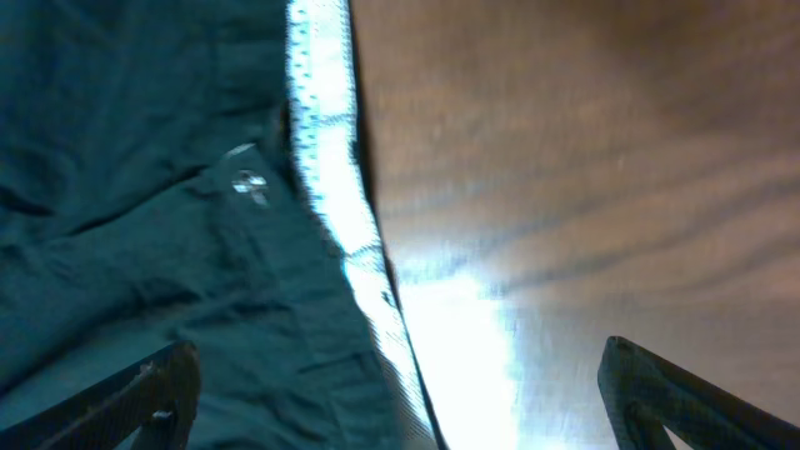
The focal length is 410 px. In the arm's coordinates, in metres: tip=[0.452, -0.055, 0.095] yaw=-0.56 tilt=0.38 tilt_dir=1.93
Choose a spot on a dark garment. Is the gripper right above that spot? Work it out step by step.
Dark garment: pixel (165, 248)
Spot straight below the gripper: (463, 256)
Error right in the image ≈ -0.180 m
Error up in the image ≈ -0.010 m
Image right, in the arm's axes = (cos(yaw), sin(yaw)) = (cos(-0.56), sin(-0.56)) = (0.847, -0.531)
Image up, in the arm's axes = (-sin(yaw), cos(yaw)) = (0.531, 0.847)
Move = error right · image right + error up · image up = -0.180 · (0.847, -0.531) + (-0.010) · (0.531, 0.847) = (-0.158, 0.087) m
New position = tip + move = (0.452, -0.055) + (-0.158, 0.087) = (0.294, 0.032) m
Length of the move = √((-0.158)² + 0.087²) = 0.180 m
Lined up (within 0.02 m)? 0.180 ≥ 0.02, so no
